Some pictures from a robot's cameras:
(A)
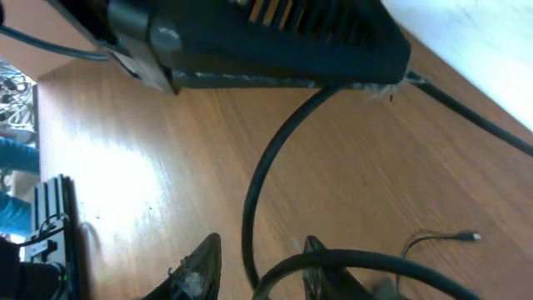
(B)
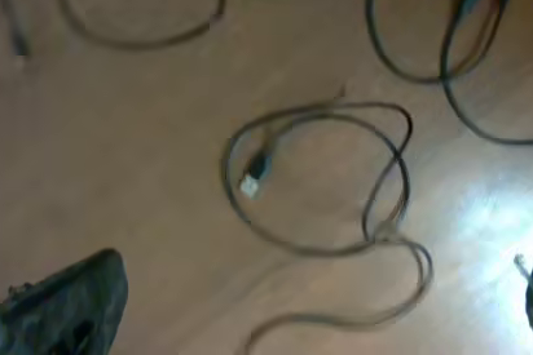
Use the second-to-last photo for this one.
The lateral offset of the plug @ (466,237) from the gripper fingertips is 27.5 centimetres right.
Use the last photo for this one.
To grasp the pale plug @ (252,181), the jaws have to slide left.
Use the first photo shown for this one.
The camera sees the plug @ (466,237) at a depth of 36.6 centimetres.
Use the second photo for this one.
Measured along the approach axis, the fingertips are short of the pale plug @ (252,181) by 22.3 centimetres.
